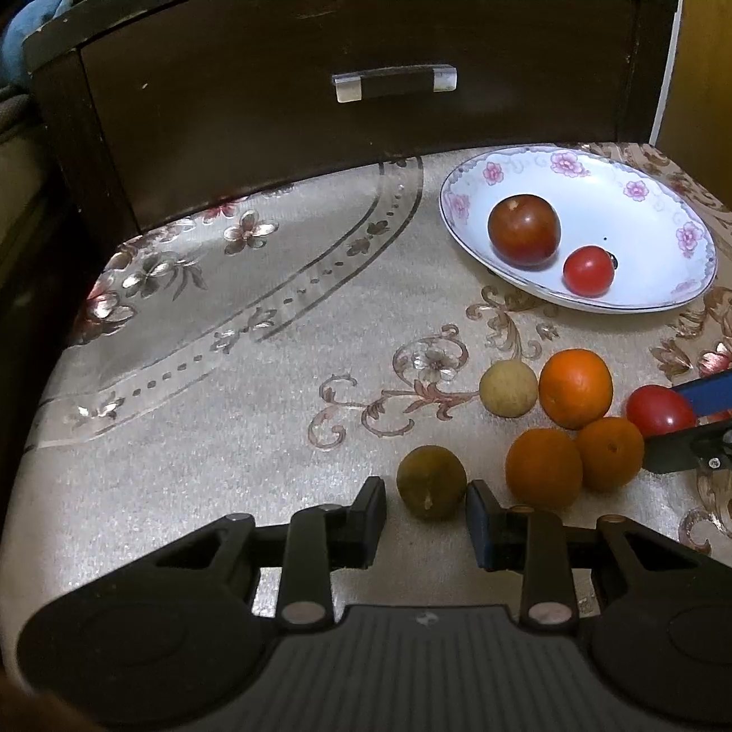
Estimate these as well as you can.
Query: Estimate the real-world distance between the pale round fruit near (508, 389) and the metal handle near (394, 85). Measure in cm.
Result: 23 centimetres
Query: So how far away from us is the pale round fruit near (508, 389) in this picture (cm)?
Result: 17 centimetres
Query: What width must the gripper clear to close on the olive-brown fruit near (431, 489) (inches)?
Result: 1 inch
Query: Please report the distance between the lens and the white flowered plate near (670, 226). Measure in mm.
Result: 241 millimetres
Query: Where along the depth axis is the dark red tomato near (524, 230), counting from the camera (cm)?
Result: 21 centimetres
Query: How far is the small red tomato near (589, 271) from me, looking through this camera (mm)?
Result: 204 millimetres
